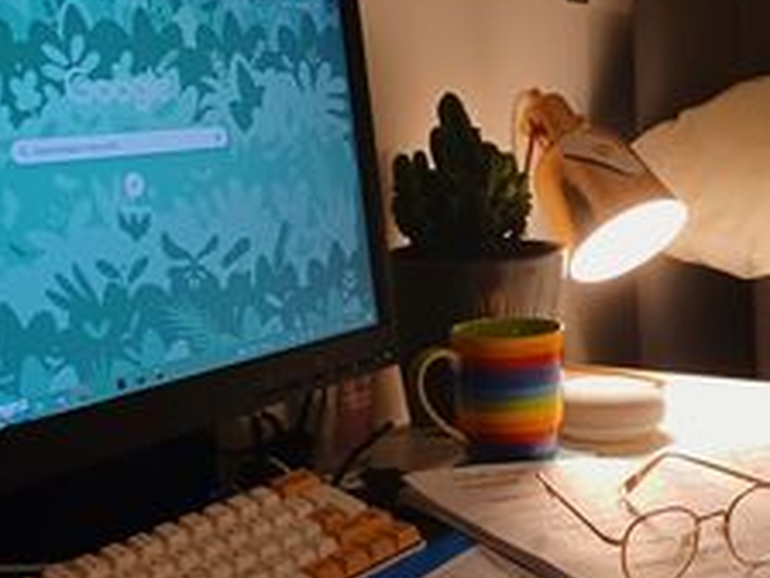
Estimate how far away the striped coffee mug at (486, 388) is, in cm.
102.7
